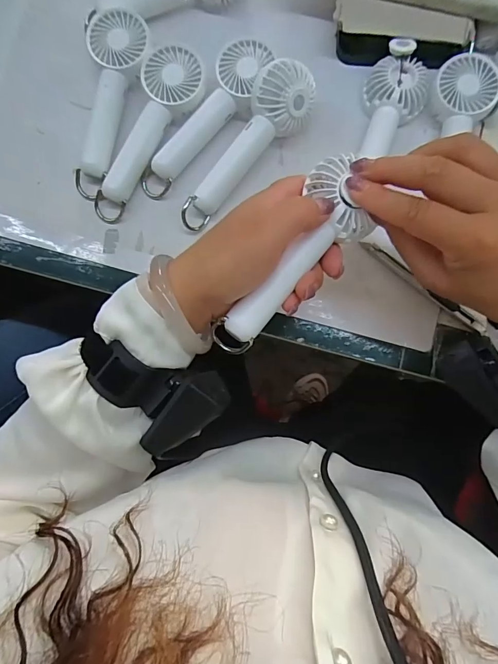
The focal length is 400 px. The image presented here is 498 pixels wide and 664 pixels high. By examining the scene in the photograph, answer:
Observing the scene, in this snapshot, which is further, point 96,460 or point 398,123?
point 398,123

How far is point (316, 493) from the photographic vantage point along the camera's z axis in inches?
10.17

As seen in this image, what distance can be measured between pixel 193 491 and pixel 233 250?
0.14 meters

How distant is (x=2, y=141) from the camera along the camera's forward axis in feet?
1.25

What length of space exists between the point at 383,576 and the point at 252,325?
156 mm

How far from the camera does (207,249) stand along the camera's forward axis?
23.5 cm

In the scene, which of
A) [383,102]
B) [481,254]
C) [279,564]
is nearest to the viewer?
[279,564]

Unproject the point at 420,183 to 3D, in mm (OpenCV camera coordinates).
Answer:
(98, -84, 227)

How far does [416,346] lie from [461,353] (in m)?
0.06

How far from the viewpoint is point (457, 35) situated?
35.4cm

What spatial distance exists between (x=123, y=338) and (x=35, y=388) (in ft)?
0.20

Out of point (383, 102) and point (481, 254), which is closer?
point (481, 254)

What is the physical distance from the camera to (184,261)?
9.50 inches

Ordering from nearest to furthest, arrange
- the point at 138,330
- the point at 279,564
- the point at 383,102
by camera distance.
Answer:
the point at 279,564 → the point at 138,330 → the point at 383,102

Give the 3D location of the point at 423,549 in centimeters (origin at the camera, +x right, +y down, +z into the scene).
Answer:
(8.9, 11.1, 20.3)

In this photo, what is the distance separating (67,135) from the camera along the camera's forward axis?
38.7 centimetres

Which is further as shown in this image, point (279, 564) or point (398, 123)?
point (398, 123)

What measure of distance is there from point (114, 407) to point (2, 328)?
44.9 cm

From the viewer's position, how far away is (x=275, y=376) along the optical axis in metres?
1.13

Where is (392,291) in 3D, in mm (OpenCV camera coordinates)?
(133, -37, 369)

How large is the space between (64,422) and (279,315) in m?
0.20

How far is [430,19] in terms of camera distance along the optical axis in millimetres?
349

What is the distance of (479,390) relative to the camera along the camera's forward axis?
0.965 ft
